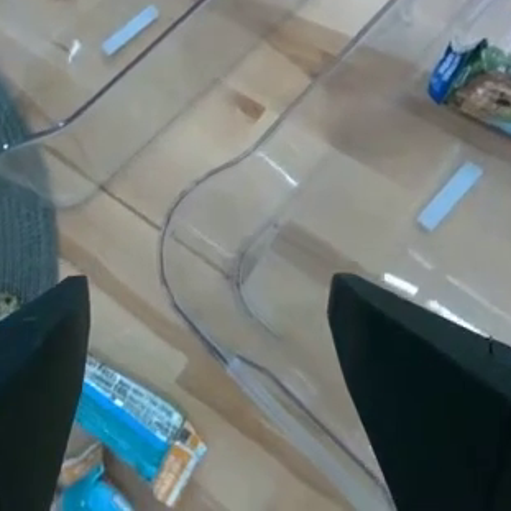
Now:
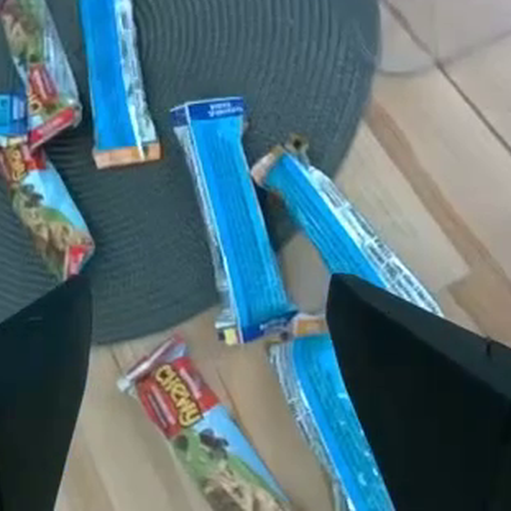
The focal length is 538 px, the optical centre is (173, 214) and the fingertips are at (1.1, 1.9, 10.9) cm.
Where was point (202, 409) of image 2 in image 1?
out of view
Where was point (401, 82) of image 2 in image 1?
[79, 212]
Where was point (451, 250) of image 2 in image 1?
[166, 347]
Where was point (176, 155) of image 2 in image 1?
out of view
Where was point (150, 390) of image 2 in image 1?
out of view
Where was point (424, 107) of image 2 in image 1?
[103, 228]
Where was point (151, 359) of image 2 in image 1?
out of view
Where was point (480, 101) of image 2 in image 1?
[144, 208]
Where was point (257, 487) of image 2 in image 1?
out of view
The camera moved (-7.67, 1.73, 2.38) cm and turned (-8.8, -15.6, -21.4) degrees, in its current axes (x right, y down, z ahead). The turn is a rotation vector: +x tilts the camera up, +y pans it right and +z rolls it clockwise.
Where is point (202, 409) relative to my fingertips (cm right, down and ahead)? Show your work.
Same point in image 1: out of view, so can't triangulate
Estimated depth: about 27.1 cm
Right of the camera = (x - centre x) * depth / focal length = (202 - 173) * 27.1 / 538 = 1.5 cm
Down from the camera = (y - centre y) * depth / focal length = (409 - 214) * 27.1 / 538 = 9.8 cm
From the fingertips = (right, down, depth) - fingertips = (1.5, 9.8, 27.1) - (1.1, 1.9, 10.9) = (0.4, 7.9, 16.2) cm
Between the fingers? no
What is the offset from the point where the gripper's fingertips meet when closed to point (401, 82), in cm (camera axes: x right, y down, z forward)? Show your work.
Same point in image 1: (79, 212)
Lens distortion: small
Without the rotation = (79, 212) rotated by (8.8, 15.6, 21.4) degrees = (246, 123)
Disparity in x = 246 - 401 = -155 px
Pixels from centre = 246 - 173 = 73 px
Depth = (focal length * move right - pixels from centre * move ahead) / disparity = (538 * (-7.67) - 73 * 2.38) / (-155) = (-4126.46 - 173.74) / (-155) = -4300.2 / (-155) = 27.7 cm
Right of the camera: about 11.9 cm
Down from the camera: about -6.9 cm
From the fingertips = (right, down, depth) - fingertips = (11.9, -6.9, 27.7) - (1.1, 1.9, 10.9) = (10.8, -8.8, 16.8) cm
Between the fingers? no
